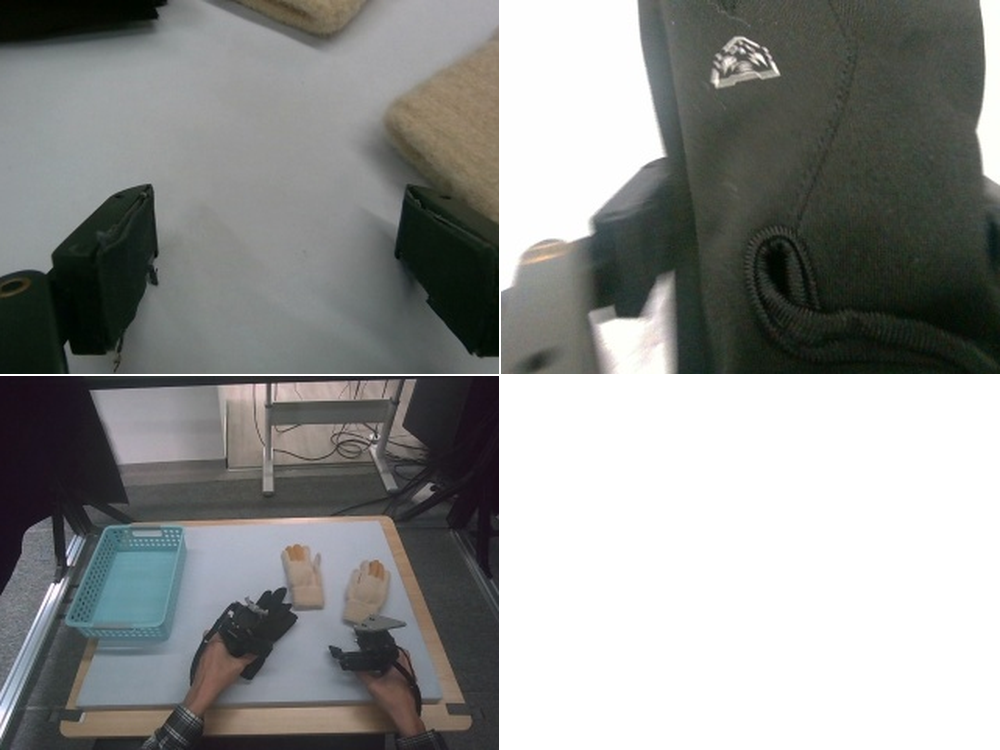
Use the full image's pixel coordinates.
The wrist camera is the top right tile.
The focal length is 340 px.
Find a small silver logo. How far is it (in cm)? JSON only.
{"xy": [743, 62], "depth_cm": 8.2}
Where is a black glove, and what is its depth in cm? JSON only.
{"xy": [827, 187], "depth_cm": 7.4}
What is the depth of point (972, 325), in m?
0.071
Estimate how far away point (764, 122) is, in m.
0.081
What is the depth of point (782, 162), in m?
0.078
